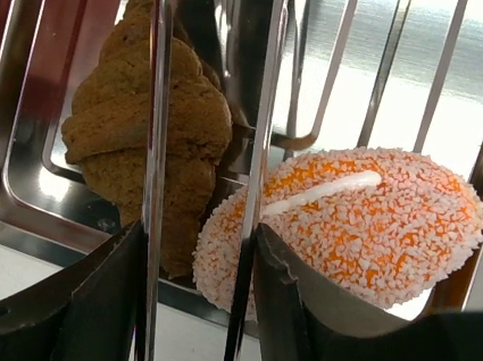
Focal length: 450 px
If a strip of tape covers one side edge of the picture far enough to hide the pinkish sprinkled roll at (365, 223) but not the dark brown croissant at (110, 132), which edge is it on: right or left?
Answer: Right
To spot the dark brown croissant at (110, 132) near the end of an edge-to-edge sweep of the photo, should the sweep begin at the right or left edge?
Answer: Right
